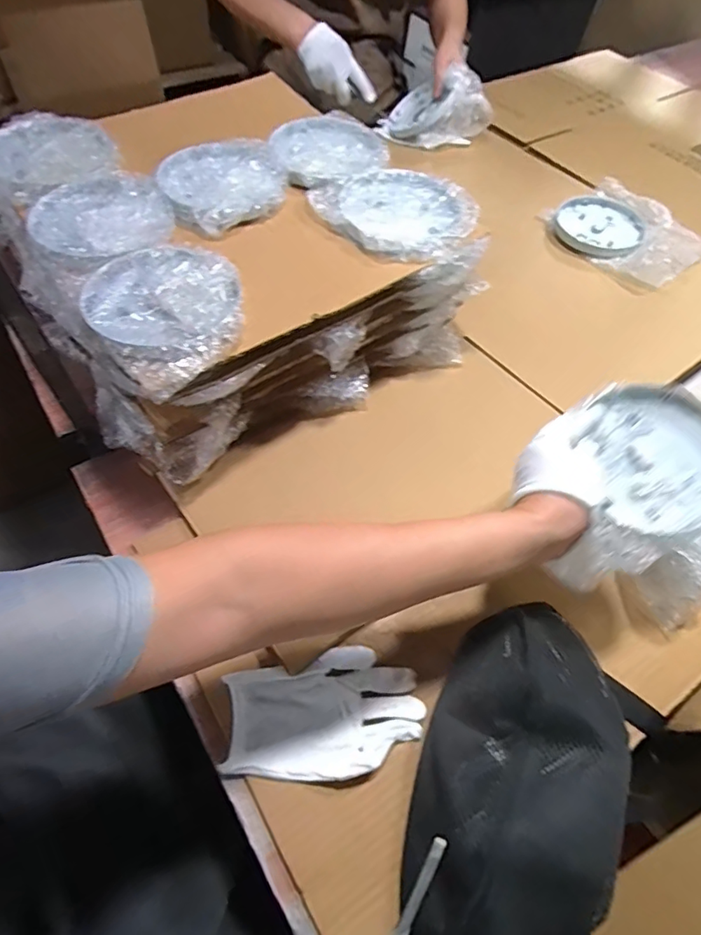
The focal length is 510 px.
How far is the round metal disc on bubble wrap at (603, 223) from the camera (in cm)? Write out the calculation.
Edges: (550, 227), (644, 227)
Actual size ≈ 14.7 cm
Size in pixels = 644 - 550 = 94 px
Distance from the camera = focal length * actual size / size in pixels = 510 * 14.7 / 94 = 79.8 cm
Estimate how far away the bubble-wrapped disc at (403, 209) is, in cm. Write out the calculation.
Edges: (312, 208), (478, 208)
Actual size ≈ 18.5 cm
Size in pixels = 478 - 312 = 166 px
Distance from the camera = focal length * actual size / size in pixels = 510 * 18.5 / 166 = 56.8 cm
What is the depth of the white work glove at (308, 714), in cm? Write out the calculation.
Edges: (231, 724), (426, 707)
Actual size ≈ 16.8 cm
Size in pixels = sqrt((426 - 231)^2 + (724 - 707)^2) = 196 px
Distance from the camera = focal length * actual size / size in pixels = 510 * 16.8 / 196 = 43.7 cm
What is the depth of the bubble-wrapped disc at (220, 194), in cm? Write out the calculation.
Edges: (175, 218), (283, 171)
Actual size ≈ 13.2 cm
Size in pixels = sqrt((283 - 175)^2 + (218 - 171)^2) = 118 px
Distance from the camera = focal length * actual size / size in pixels = 510 * 13.2 / 118 = 57.1 cm
